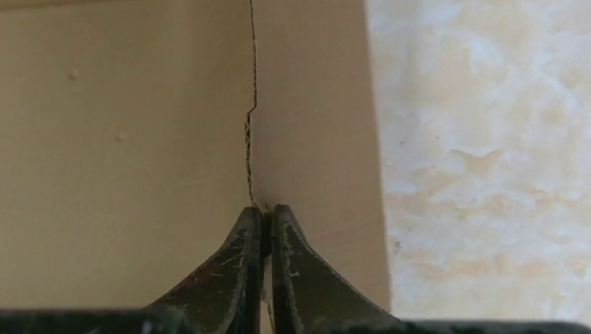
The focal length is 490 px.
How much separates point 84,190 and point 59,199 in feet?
0.041

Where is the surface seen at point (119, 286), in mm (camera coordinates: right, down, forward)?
(-86, 58, 239)

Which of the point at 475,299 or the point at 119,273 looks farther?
the point at 475,299

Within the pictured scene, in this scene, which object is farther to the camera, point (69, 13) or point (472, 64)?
point (472, 64)

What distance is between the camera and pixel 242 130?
23.9 centimetres

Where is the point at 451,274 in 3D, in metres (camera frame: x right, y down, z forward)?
(0.082, 0.056, 0.262)

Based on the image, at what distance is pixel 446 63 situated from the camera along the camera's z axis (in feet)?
0.820

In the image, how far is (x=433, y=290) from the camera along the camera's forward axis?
262 mm

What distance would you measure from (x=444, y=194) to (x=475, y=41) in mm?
80

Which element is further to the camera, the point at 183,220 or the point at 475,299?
the point at 475,299

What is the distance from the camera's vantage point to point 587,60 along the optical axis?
26.0cm

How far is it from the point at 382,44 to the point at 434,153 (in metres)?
0.062

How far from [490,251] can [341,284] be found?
20.0 cm

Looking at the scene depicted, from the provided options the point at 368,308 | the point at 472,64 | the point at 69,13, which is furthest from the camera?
the point at 472,64

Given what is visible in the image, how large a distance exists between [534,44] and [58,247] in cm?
26.0

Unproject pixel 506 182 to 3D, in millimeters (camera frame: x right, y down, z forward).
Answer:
(111, 8, 261)

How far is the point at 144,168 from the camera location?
23.5 cm

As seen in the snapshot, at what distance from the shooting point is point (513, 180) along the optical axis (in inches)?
10.29

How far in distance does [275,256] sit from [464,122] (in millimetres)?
180

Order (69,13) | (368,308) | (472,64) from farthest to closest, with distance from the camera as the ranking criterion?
1. (472,64)
2. (69,13)
3. (368,308)

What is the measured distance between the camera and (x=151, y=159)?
0.771 ft

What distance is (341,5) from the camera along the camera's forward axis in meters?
0.222

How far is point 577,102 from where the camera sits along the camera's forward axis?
26.2 centimetres
